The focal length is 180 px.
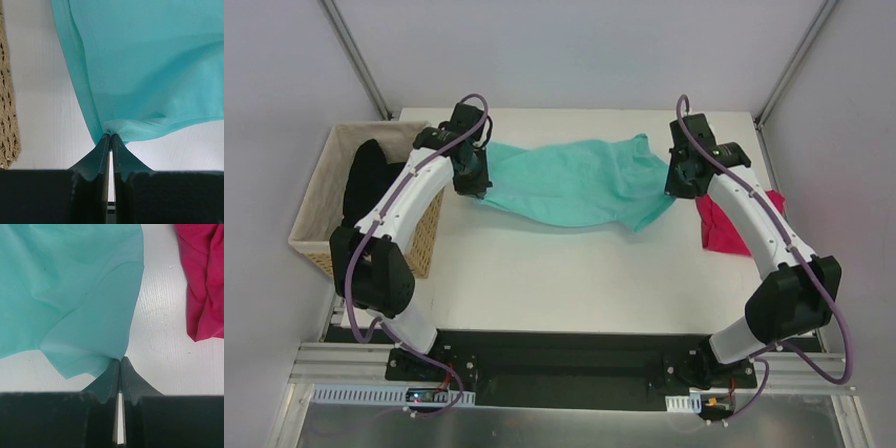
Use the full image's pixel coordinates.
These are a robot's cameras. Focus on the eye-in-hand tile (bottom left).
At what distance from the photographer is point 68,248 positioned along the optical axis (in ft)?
0.877

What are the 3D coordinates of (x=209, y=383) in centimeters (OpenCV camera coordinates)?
(18.7, 9.1, 33.6)

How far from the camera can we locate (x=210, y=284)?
26.9 cm

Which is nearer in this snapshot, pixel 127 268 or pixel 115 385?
pixel 115 385

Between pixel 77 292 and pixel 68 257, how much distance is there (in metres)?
0.050

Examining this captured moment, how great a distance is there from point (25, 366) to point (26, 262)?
0.181 m

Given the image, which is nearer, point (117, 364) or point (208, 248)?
point (117, 364)

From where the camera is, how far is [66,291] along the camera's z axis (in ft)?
0.939

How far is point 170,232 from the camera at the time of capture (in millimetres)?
272

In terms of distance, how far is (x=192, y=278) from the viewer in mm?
278

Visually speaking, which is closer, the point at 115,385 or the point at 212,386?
the point at 115,385

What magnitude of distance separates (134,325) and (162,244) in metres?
0.133

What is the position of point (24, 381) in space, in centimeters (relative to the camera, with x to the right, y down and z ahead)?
(-16.7, 8.7, 35.5)

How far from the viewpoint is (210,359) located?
323 mm

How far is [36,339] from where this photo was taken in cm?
32.4

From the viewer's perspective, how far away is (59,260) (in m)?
0.274

